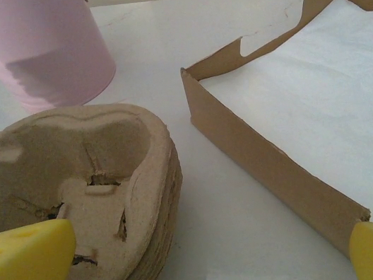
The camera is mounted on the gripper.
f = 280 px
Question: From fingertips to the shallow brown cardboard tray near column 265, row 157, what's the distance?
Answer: Around 2.9 inches

